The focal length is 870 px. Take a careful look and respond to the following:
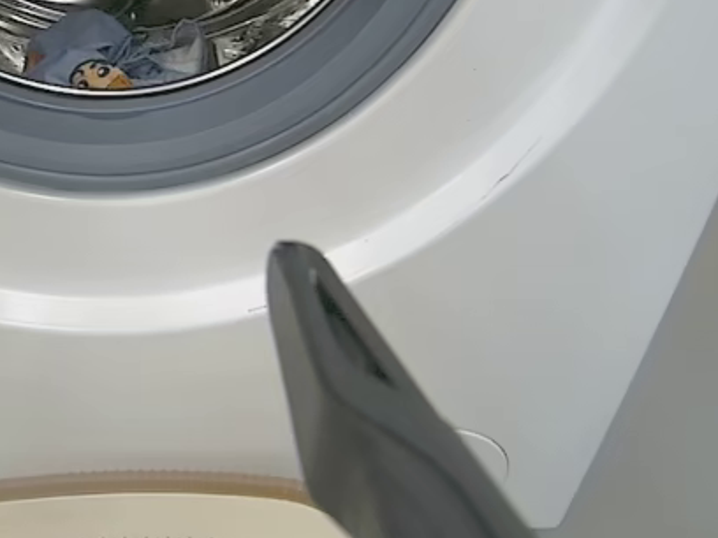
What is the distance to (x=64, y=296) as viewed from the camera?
0.44 m

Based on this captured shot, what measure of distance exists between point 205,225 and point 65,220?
0.225 ft

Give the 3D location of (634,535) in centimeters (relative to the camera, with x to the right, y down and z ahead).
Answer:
(17.3, 17.1, 67.0)

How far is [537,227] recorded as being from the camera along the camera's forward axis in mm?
450

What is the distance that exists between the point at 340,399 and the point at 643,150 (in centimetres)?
36.9

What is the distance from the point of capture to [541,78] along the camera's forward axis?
16.09 inches

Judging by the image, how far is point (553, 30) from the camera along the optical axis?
396mm

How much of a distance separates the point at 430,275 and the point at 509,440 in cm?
14.9

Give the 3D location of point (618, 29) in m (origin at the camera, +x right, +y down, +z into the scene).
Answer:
(0.107, -0.101, 0.392)

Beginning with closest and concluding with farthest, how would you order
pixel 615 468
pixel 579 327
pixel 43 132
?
pixel 43 132
pixel 579 327
pixel 615 468

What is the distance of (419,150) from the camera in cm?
42.4

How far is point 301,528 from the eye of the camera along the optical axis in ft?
1.61

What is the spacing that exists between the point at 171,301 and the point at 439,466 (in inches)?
14.87

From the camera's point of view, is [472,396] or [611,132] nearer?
[611,132]

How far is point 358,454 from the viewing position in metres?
0.09

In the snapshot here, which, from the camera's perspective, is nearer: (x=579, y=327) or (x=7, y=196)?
(x=7, y=196)

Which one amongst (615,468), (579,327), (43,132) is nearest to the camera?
(43,132)

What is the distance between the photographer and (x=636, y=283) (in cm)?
49.0

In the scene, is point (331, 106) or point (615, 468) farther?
point (615, 468)

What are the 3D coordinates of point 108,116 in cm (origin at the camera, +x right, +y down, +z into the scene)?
(-11.6, -7.0, 40.0)

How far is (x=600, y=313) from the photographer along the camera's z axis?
500mm

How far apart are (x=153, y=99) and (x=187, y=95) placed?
0.056 feet

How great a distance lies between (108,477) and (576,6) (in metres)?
0.33
